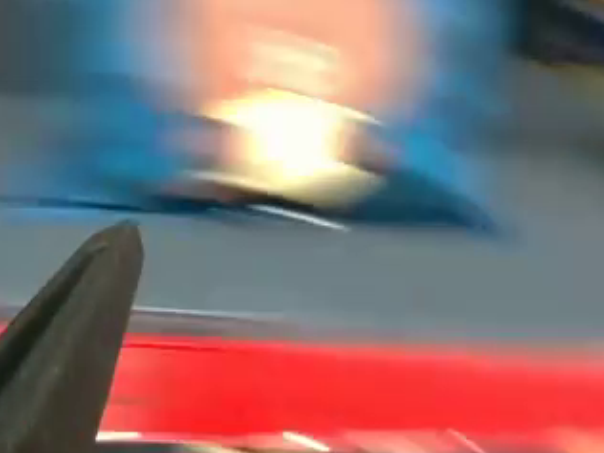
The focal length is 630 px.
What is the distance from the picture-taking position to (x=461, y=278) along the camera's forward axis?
0.274 m

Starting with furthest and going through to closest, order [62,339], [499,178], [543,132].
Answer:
[543,132] > [499,178] > [62,339]

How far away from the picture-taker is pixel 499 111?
414 mm

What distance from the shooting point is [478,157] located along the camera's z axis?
36.0 cm

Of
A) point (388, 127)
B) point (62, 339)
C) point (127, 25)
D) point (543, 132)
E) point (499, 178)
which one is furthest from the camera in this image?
point (543, 132)

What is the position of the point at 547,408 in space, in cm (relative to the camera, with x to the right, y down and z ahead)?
(10.5, 7.8, 25.8)

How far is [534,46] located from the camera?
0.465m

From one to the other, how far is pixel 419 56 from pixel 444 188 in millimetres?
66

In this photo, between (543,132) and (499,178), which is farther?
(543,132)

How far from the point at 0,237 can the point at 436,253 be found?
0.181m

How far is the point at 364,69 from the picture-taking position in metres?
0.252

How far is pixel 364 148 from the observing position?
0.263 metres

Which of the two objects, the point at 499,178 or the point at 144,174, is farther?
the point at 499,178

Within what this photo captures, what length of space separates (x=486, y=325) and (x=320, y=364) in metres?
0.072

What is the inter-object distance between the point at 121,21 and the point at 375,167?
11.4cm

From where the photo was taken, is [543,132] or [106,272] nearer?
[106,272]

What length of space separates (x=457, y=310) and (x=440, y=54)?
0.108 meters

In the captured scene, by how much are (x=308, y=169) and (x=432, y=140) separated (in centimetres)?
6.0

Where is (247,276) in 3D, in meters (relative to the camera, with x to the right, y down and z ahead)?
(-0.022, 0.020, 0.253)

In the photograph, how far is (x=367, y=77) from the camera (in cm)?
25.4

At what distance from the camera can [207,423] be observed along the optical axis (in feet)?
0.780

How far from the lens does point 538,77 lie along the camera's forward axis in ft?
1.550

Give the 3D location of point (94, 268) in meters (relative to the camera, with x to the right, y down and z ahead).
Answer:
(-0.035, 0.007, 0.109)
